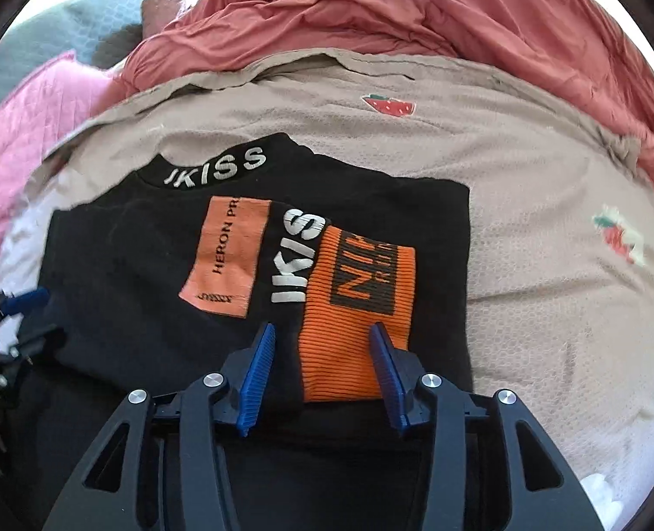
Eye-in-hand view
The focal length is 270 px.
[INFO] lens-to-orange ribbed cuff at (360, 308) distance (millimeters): 116
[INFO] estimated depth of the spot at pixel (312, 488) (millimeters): 80
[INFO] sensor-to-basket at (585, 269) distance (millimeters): not in frame
